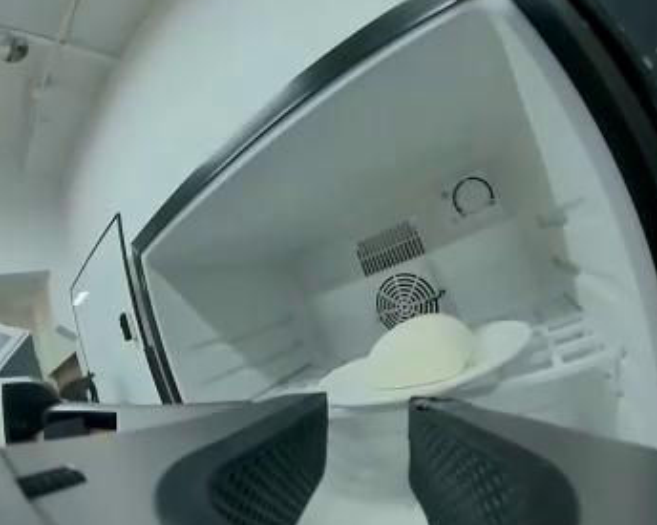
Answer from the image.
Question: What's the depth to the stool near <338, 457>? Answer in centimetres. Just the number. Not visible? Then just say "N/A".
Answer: N/A

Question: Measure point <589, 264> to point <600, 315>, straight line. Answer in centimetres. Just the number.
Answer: 3.6

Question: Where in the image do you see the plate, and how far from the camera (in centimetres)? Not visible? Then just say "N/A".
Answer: <503, 346>, 15.5 cm

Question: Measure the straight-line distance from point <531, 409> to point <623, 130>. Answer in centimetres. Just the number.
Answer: 32.3

